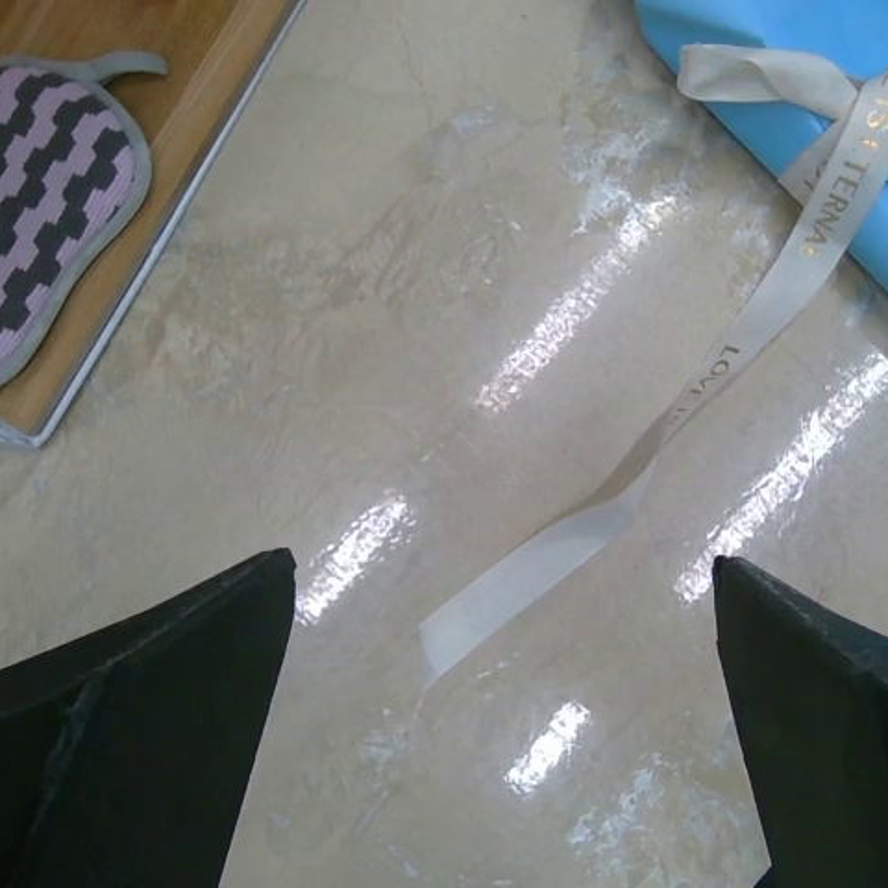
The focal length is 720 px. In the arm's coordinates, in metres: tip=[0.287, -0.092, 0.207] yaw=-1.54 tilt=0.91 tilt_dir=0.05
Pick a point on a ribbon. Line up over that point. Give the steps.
Ribbon: pixel (752, 333)
Going straight down, the gripper lands at: (529, 529)
Error right in the picture ≈ 0.107 m
Error up in the picture ≈ 0.094 m
Picture right, in the arm's axes = (cos(yaw), sin(yaw)) = (cos(-1.54), sin(-1.54)) = (0.031, -1.000)
Picture up, in the arm's axes = (-sin(yaw), cos(yaw)) = (1.000, 0.031)
Move = error right × picture right + error up × picture up = 0.107 × (0.031, -1.000) + 0.094 × (1.000, 0.031) = (0.097, -0.104) m
Target = tip + move = (0.287, -0.092) + (0.097, -0.104) = (0.384, -0.196) m
Length of the move = √(0.097² + (-0.104)²) = 0.142 m
Lined up to begin with (within 0.02 m)? 0.142 ≥ 0.02, so no
